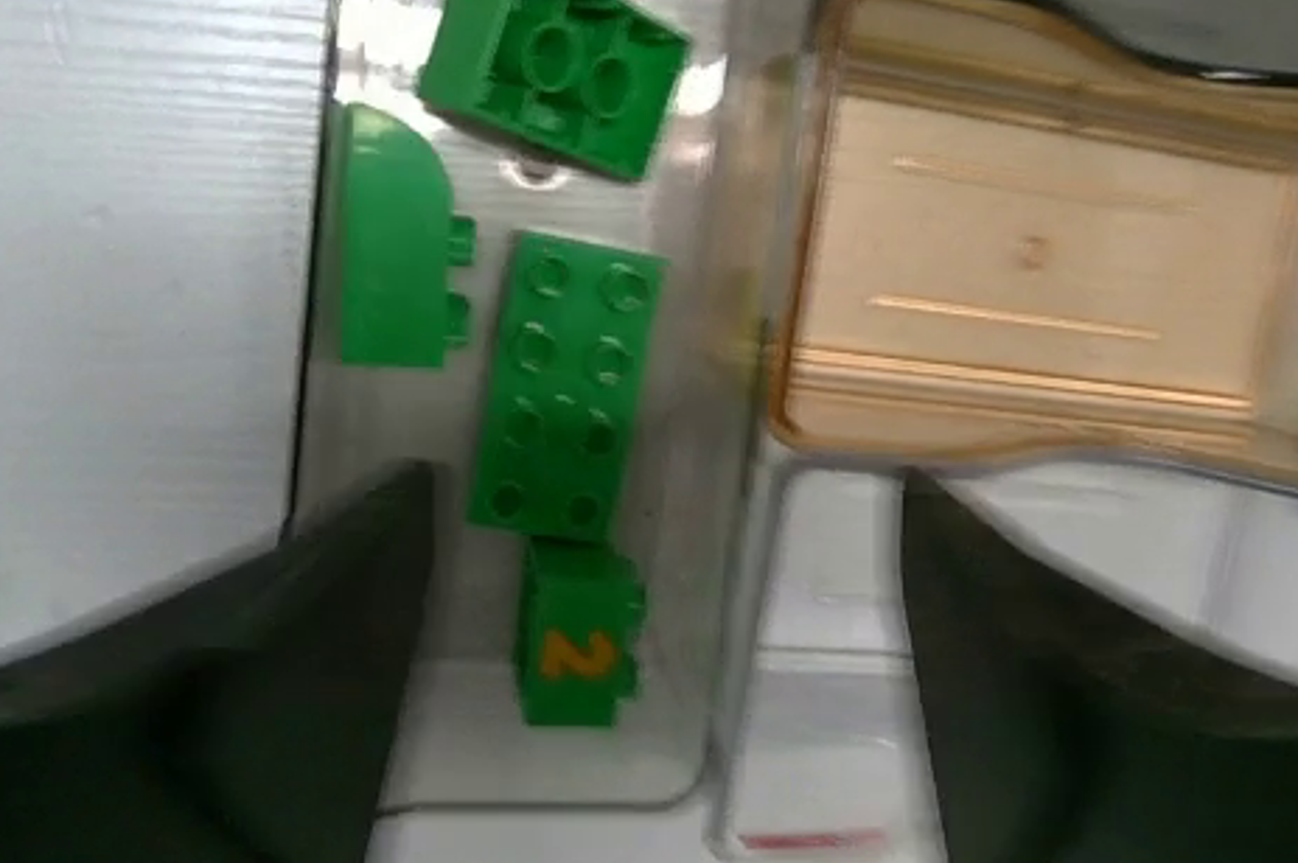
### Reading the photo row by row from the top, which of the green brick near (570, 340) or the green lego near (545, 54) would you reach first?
The green lego

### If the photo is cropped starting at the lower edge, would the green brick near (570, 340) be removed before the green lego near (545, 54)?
Yes

